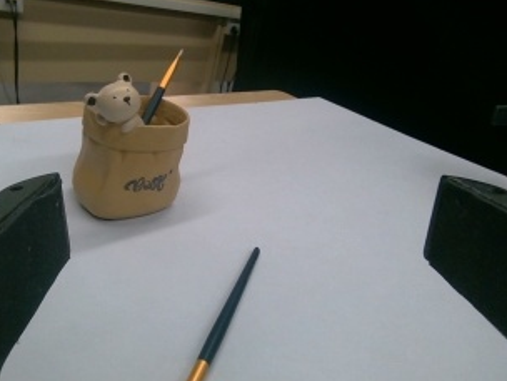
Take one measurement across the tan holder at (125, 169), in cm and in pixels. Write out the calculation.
Physical size ≈ 7.5 cm
Edges: (77, 159), (179, 159)
Apparent size = 179 - 77 = 102 px
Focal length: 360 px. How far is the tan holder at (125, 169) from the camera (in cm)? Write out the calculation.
Distance from the camera = focal length * physical size / apparent size = 360 * 7.5 / 102 = 26.5 cm
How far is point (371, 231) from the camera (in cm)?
33.7
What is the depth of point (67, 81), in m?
1.592
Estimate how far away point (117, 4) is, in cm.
154.6
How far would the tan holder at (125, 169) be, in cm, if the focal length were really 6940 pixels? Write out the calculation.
Distance from the camera = focal length * physical size / apparent size = 6940 * 7.5 / 102 = 510.3 cm
